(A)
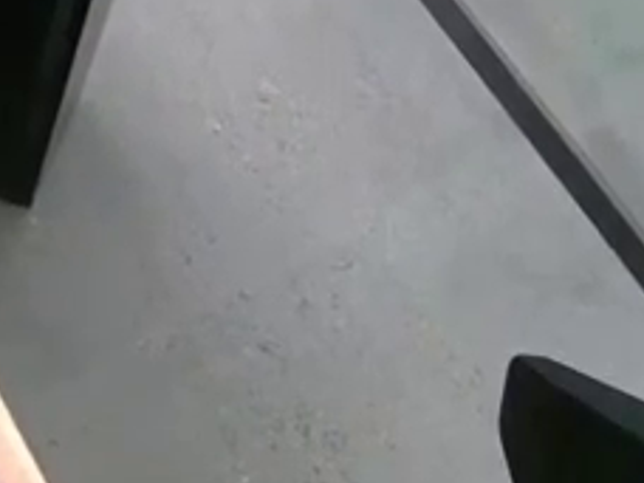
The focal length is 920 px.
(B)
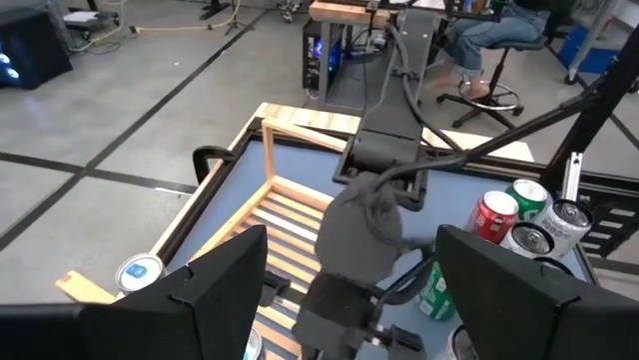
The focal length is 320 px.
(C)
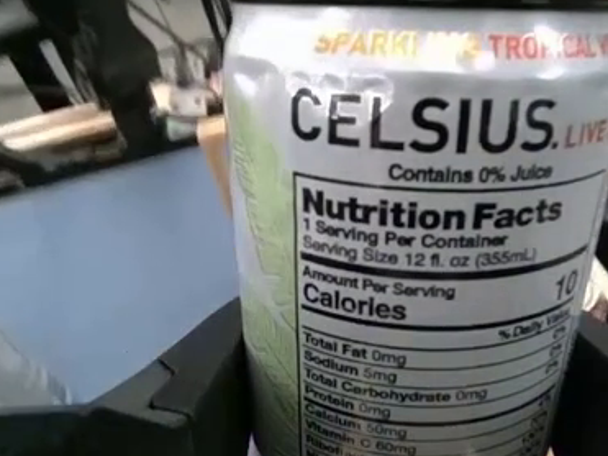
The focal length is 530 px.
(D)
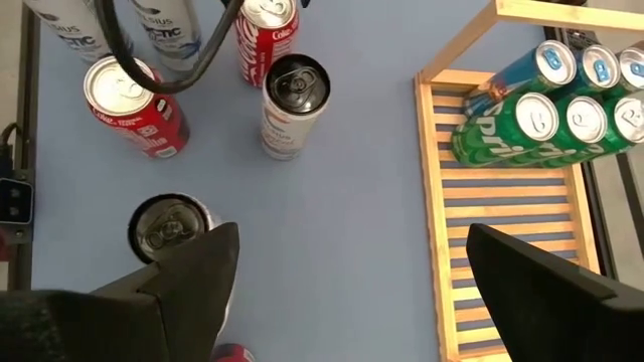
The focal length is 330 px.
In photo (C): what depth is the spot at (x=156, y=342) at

0.48 meters

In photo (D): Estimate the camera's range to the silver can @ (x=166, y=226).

0.23 meters

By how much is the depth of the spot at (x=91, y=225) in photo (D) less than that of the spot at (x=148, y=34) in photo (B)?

3.42 meters

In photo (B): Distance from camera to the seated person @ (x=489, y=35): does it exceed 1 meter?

Yes

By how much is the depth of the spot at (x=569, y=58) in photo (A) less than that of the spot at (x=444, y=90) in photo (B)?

0.96 meters

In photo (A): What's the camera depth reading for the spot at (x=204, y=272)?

1.43 meters

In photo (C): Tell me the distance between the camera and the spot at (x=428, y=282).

0.06 meters

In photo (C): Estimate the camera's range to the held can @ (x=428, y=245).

0.06 meters

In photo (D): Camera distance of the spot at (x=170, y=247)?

0.23 meters

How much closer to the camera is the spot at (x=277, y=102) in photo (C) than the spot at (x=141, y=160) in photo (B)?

1.92 meters

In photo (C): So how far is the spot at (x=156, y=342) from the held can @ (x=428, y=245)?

0.46 meters

